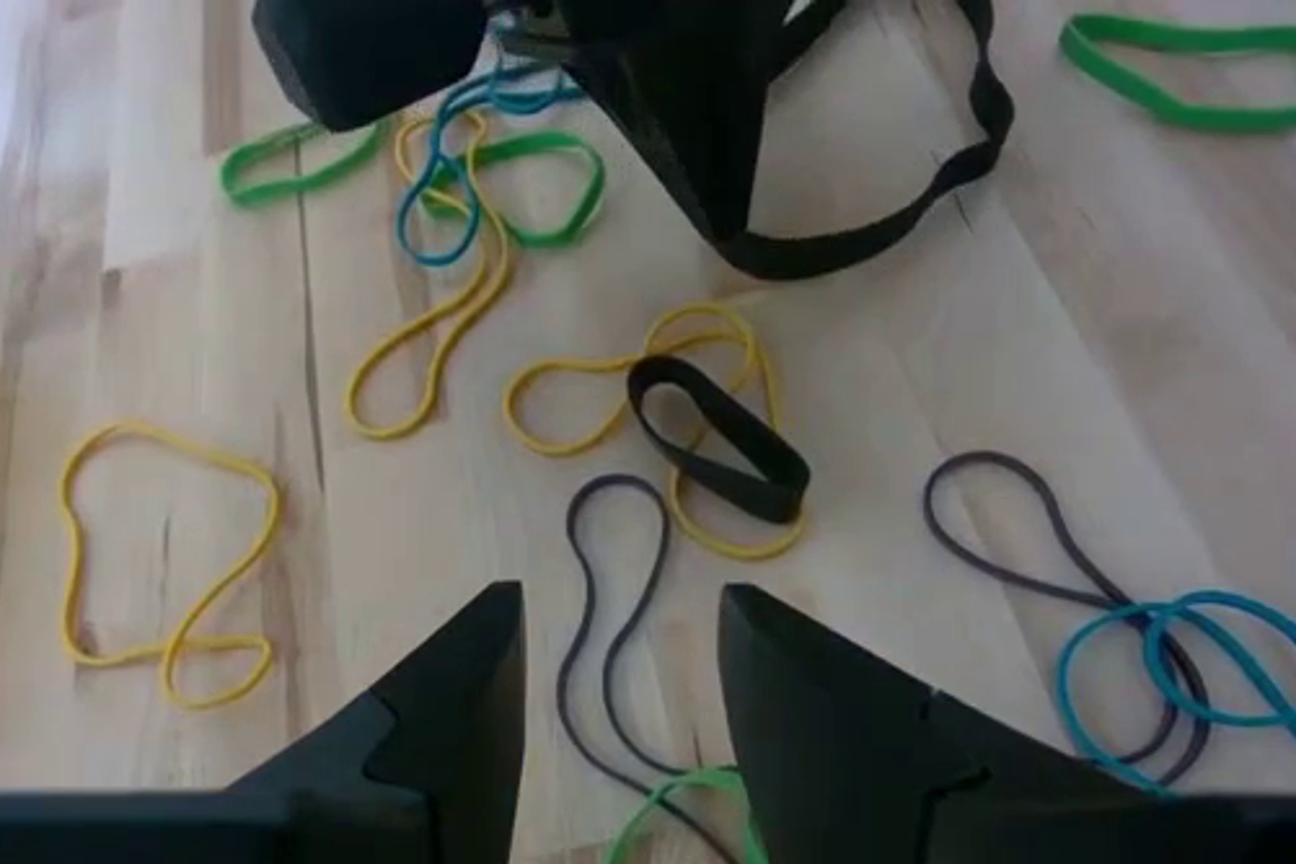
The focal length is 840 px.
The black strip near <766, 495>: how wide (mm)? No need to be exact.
24 millimeters
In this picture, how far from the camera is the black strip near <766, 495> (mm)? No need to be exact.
212 millimeters
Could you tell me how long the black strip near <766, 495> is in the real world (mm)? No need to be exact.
61 millimeters
